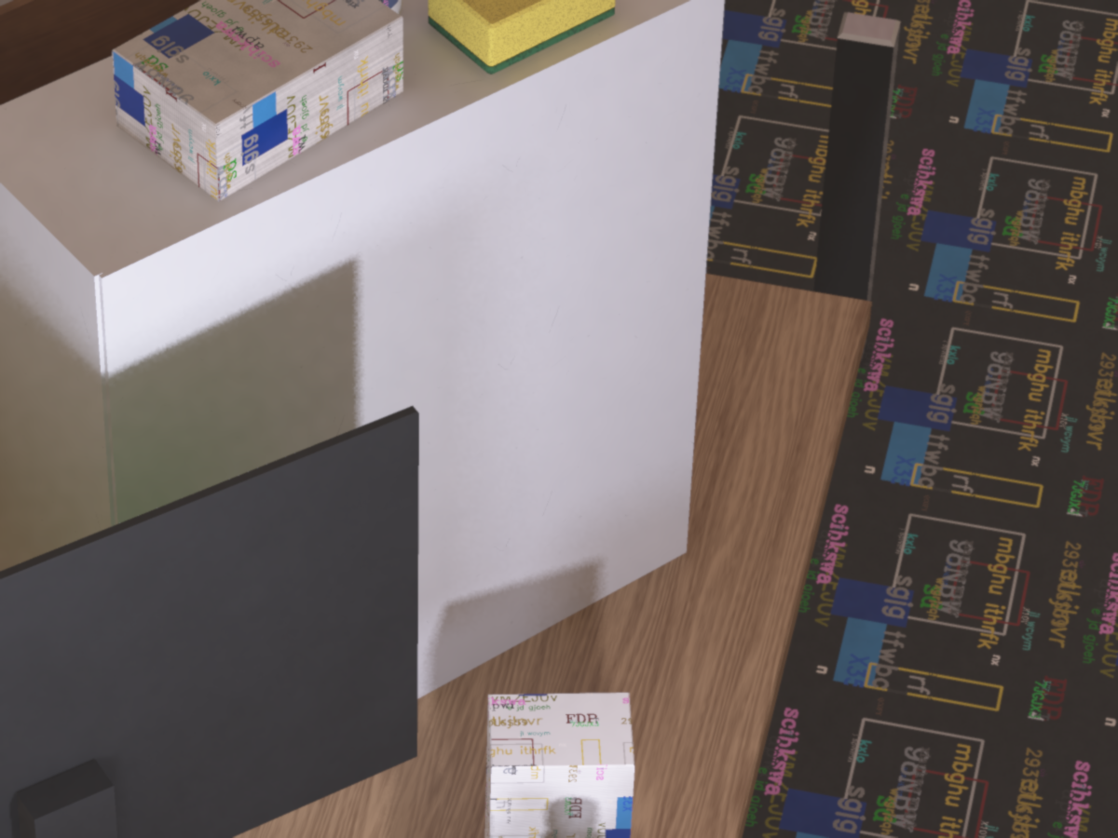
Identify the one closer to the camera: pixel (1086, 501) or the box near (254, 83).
The box near (254, 83)
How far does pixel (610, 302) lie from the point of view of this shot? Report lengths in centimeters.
295 cm
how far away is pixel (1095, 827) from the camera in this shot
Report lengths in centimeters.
403 cm
